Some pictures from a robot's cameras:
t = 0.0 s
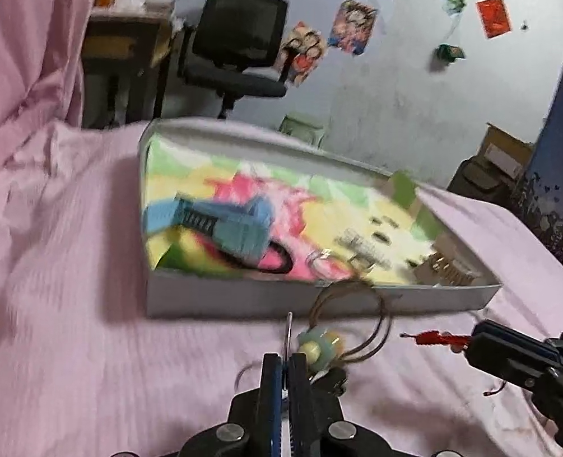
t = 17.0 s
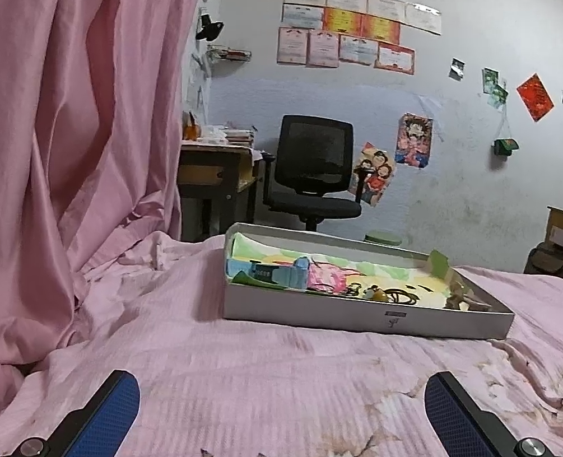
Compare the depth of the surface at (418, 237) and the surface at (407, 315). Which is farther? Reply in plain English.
I think the surface at (418, 237).
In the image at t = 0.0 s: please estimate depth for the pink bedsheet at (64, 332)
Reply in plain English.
I'd say 5.8in.
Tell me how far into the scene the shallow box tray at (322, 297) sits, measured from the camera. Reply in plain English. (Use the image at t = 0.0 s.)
Roughly 8.2in.
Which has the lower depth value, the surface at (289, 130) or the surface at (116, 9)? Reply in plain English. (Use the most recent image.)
That's the surface at (116, 9).
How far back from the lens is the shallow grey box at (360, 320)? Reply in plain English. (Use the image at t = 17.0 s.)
Around 12.2in.
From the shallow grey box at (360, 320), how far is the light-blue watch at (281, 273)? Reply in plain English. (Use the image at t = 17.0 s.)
That's roughly 3.6in.
